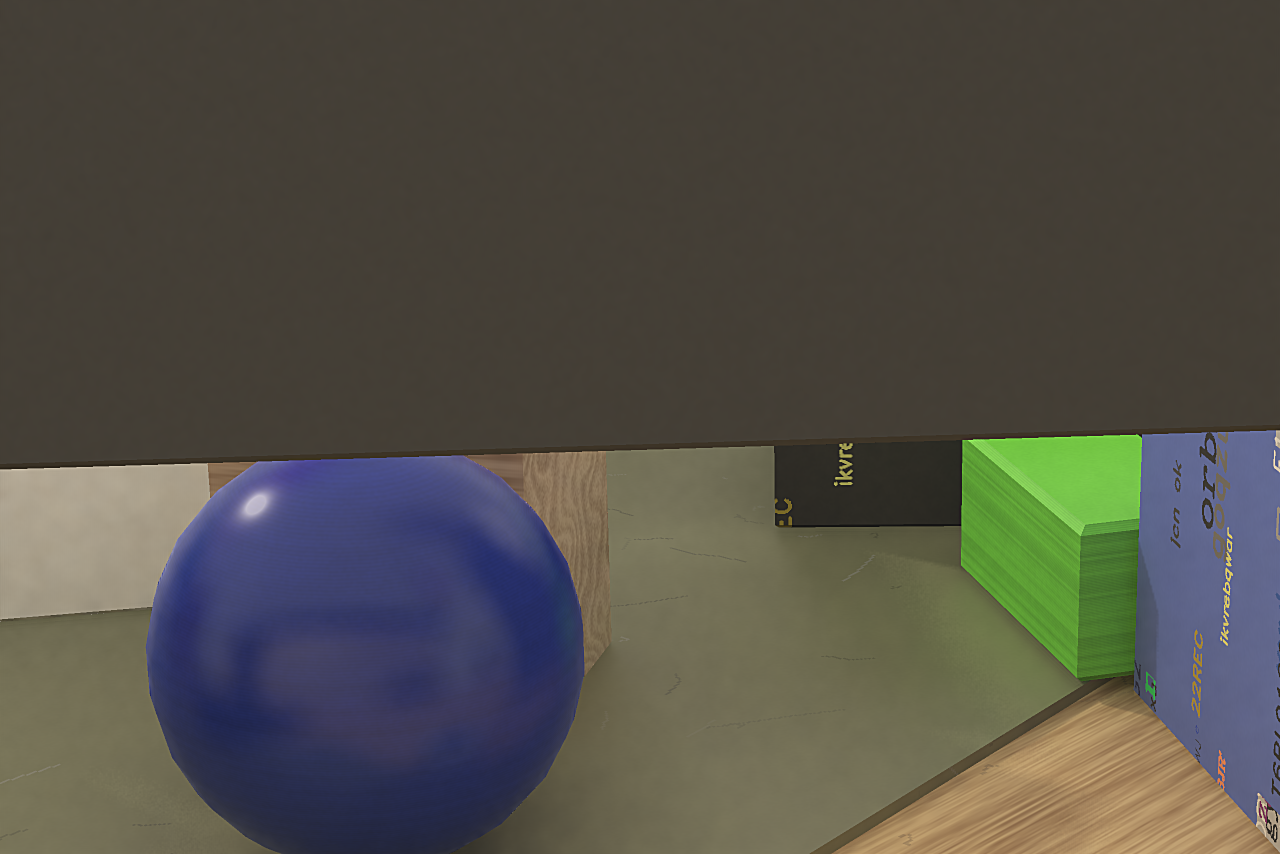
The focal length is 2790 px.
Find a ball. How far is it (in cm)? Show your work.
Location: (365, 654)
Edge pixels: (147, 663), (583, 650)
Span in the image = √((583 - 147)² + (663 - 650)²) = 436 px
Actual span ≈ 6.5 cm
Depth = focal length · actual span / span in the image = 2790 · 6.5 / 436 = 41.6 cm
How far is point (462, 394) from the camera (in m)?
0.30
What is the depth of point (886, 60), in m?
0.29
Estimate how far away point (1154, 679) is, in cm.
48.1
